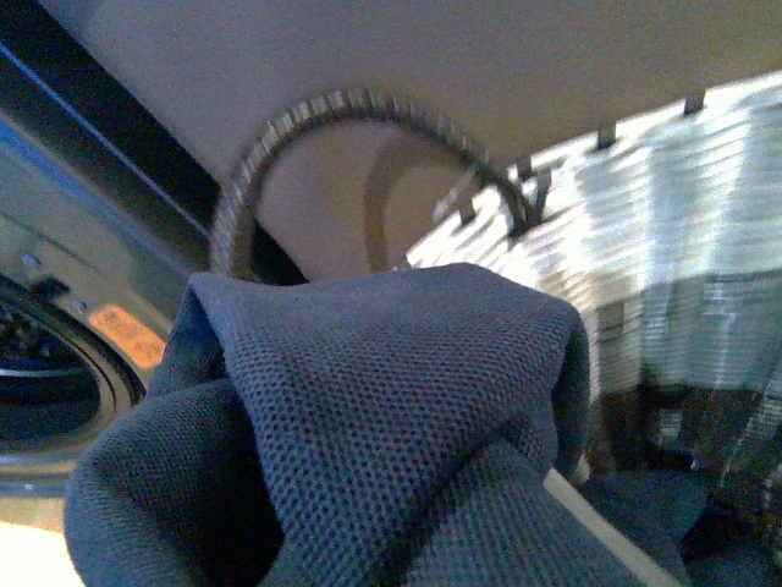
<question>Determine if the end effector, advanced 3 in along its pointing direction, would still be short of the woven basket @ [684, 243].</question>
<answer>Yes.</answer>
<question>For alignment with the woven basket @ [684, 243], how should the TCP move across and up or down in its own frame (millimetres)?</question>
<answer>right by 145 / down by 32</answer>
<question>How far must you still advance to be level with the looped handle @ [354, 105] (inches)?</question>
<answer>4.3</answer>
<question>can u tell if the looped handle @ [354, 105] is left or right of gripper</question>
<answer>left</answer>
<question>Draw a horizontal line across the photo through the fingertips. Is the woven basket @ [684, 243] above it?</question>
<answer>Yes.</answer>
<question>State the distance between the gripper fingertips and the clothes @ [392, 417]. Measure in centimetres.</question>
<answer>4.2</answer>
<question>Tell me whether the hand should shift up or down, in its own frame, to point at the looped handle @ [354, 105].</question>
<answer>up</answer>
